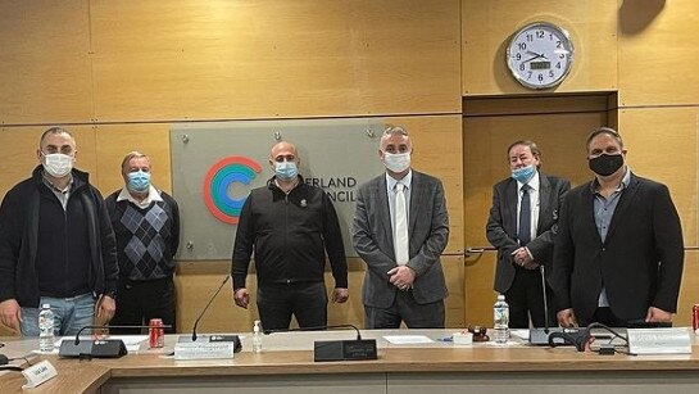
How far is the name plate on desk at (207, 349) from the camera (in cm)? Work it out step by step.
Edges: (173, 351), (233, 350)
True size across the view ≈ 21.5 cm
Apparent size = √((233 - 173)² + (351 - 350)²) = 60 px
Focal length ≈ 680 px
Distance = focal length × true size / apparent size = 680 × 21.5 / 60 = 243.7 cm
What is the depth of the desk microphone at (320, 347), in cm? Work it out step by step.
Edges: (265, 332), (377, 356)
True size across the view ≈ 39.9 cm
Apparent size = √((377 - 265)² + (356 - 332)²) = 115 px
Distance = focal length × true size / apparent size = 680 × 39.9 / 115 = 235.9 cm
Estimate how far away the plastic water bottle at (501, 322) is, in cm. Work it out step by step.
Edges: (500, 294), (501, 344)
True size across the view ≈ 19.4 cm
Apparent size = √((501 - 500)² + (344 - 294)²) = 50 px
Distance = focal length × true size / apparent size = 680 × 19.4 / 50 = 263.8 cm
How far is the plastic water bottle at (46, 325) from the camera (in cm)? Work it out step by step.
Edges: (46, 303), (47, 352)
True size across the view ≈ 19.3 cm
Apparent size = √((47 - 46)² + (352 - 303)²) = 49 px
Distance = focal length × true size / apparent size = 680 × 19.3 / 49 = 267.8 cm
